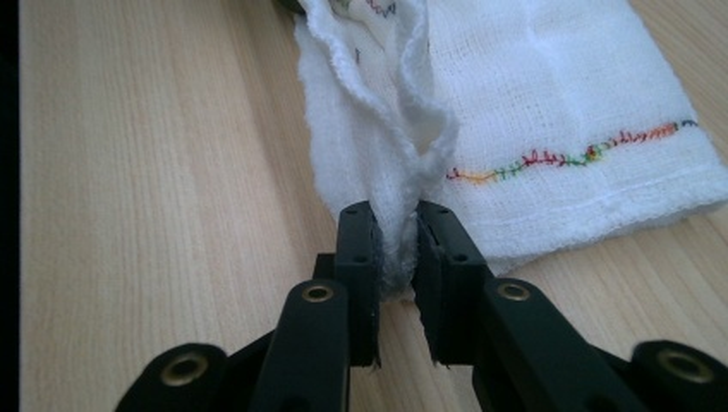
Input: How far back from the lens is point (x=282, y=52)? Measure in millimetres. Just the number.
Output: 158
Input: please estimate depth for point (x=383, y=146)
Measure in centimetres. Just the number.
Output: 9.8
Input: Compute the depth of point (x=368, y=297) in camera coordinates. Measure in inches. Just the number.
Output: 2.8
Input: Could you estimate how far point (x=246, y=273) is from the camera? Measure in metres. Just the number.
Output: 0.120
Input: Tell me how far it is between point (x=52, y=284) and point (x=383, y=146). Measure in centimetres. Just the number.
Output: 11.1
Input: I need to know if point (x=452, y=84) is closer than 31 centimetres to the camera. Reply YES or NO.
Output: YES
